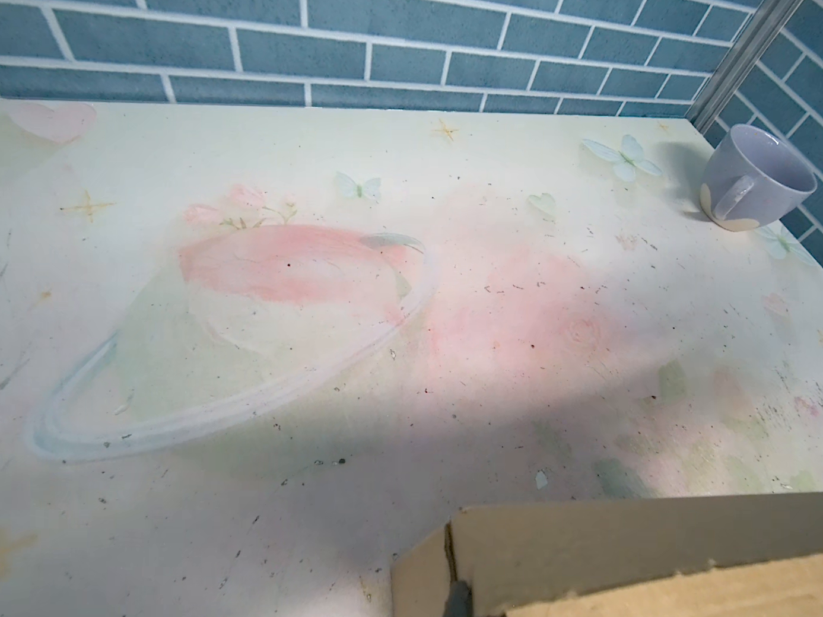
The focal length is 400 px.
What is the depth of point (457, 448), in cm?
27.8
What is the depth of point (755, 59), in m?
0.621
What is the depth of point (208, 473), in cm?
23.0
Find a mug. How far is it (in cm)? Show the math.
Pixel: (756, 177)
Endpoints: (716, 148), (783, 215)
Span in pixels = sqrt((783 - 716)^2 + (215 - 148)^2) = 95 px
True span ≈ 10.8 cm
Depth = focal length * true span / span in pixels = 400 * 10.8 / 95 = 45.5 cm
